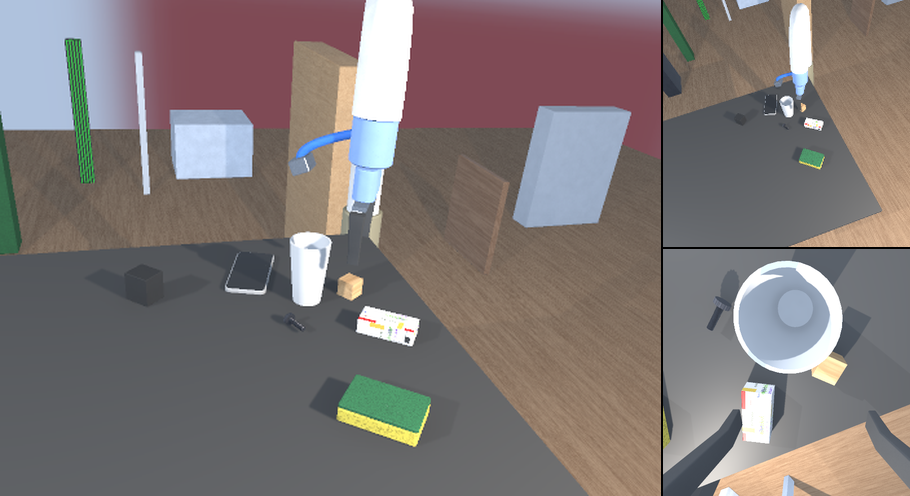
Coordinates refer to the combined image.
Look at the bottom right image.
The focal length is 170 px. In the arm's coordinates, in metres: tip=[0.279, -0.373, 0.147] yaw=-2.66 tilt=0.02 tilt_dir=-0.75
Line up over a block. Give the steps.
Block: pixel (830, 368)
Going straight down, the gripper lands at: (803, 368)
Offset right in the picture ~ 0.032 m
Offset up in the picture ~ 0.014 m
Picture right, in the arm's axes = (cos(yaw), sin(yaw)) = (cos(-2.66), sin(-2.66)) = (-0.886, -0.463)
Picture up, in the arm's axes = (-sin(yaw), cos(yaw)) = (0.463, -0.886)
Move = offset right * picture right + offset up * picture up = 0.032 * (-0.886, -0.463) + 0.014 * (0.463, -0.886) = (-0.022, -0.027) m
New position = tip + move = (0.279, -0.373) + (-0.022, -0.027) = (0.257, -0.400) m
Length of the move = sqrt((-0.022)**2 + (-0.027)**2) = 0.035 m
Lined up before the move (within 0.02 m)? 0.035 >= 0.02, so no
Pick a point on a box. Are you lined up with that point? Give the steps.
Box: pixel (757, 411)
Going straight down, the gripper lands at: (803, 368)
Offset right in the picture ~ -0.062 m
Offset up in the picture ~ -0.054 m
Picture right, in the arm's axes = (cos(yaw), sin(yaw)) = (cos(-2.66), sin(-2.66)) = (-0.886, -0.463)
Picture up, in the arm's axes = (-sin(yaw), cos(yaw)) = (0.463, -0.886)
Move = offset right * picture right + offset up * picture up = -0.062 * (-0.886, -0.463) + (-0.054) * (0.463, -0.886) = (0.030, 0.077) m
New position = tip + move = (0.279, -0.373) + (0.030, 0.077) = (0.309, -0.296) m
Length of the move = sqrt(0.030**2 + 0.077**2) = 0.083 m
Lined up (within 0.02 m)? 0.083 >= 0.02, so no
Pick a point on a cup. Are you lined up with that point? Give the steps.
Cup: pixel (787, 317)
Going straight down, the gripper lands at: (803, 368)
Offset right in the picture ~ -0.018 m
Offset up in the picture ~ 0.068 m
Picture right, in the arm's axes = (cos(yaw), sin(yaw)) = (cos(-2.66), sin(-2.66)) = (-0.886, -0.463)
Picture up, in the arm's axes = (-sin(yaw), cos(yaw)) = (0.463, -0.886)
Move = offset right * picture right + offset up * picture up = -0.018 * (-0.886, -0.463) + 0.068 * (0.463, -0.886) = (0.047, -0.052) m
New position = tip + move = (0.279, -0.373) + (0.047, -0.052) = (0.326, -0.425) m
Length of the move = sqrt(0.047**2 + (-0.052)**2) = 0.070 m
Lined up (within 0.02 m)? 0.070 >= 0.02, so no
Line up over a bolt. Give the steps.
Bolt: pixel (718, 311)
Going straight down, the gripper lands at: (803, 368)
Offset right in the picture ~ -0.097 m
Offset up in the picture ~ 0.078 m
Picture right, in the arm's axes = (cos(yaw), sin(yaw)) = (cos(-2.66), sin(-2.66)) = (-0.886, -0.463)
Picture up, in the arm's axes = (-sin(yaw), cos(yaw)) = (0.463, -0.886)
Move = offset right * picture right + offset up * picture up = -0.097 * (-0.886, -0.463) + 0.078 * (0.463, -0.886) = (0.122, -0.024) m
New position = tip + move = (0.279, -0.373) + (0.122, -0.024) = (0.401, -0.397) m
Length of the move = sqrt(0.122**2 + (-0.024)**2) = 0.124 m
Lined up before the move (within 0.02 m)? 0.124 >= 0.02, so no
